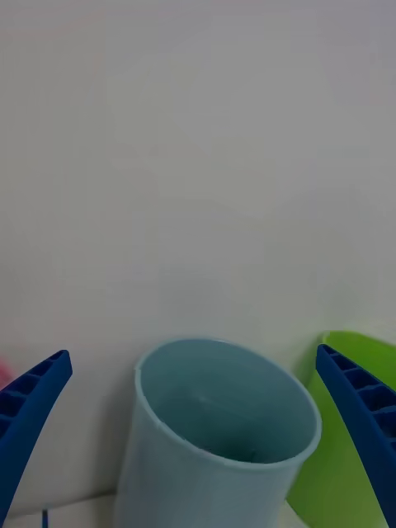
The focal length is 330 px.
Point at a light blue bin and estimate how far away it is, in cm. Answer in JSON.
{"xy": [202, 433], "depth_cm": 38.4}
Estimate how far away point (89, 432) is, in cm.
35.7
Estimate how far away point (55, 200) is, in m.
0.266
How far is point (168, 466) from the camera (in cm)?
23.5
